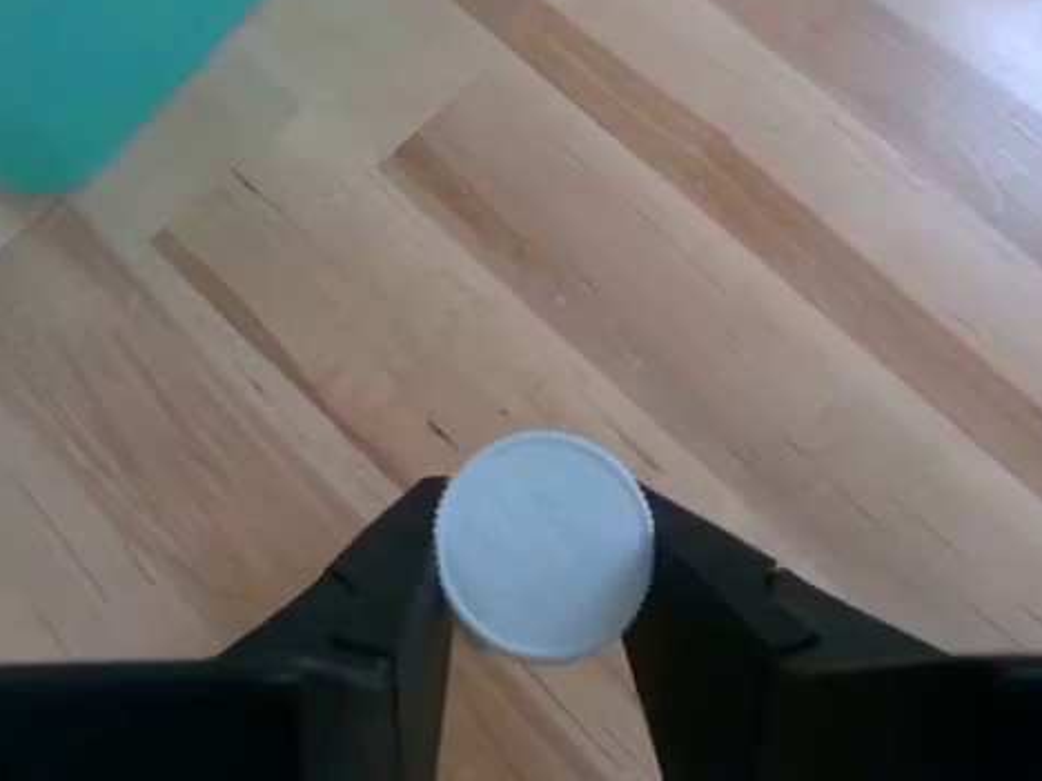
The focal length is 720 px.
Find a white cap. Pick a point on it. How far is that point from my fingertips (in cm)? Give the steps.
Where the fingertips would meet: at (543, 505), depth ≈ 10.9 cm
White cap: at (544, 548), depth ≈ 8.5 cm
Forward = object depth - fingertip depth = 8.5 - 10.9 = -2.4 cm
Right of the fingertips ≈ -0.2 cm
Down from the fingertips ≈ 0.1 cm
Total distance = √(forward² + right² + down²) = √((-2.4)² + (-0.2)² + 0.1²) = 2.4 cm
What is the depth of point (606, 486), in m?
0.087
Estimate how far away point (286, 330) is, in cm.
15.3
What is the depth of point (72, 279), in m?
0.154
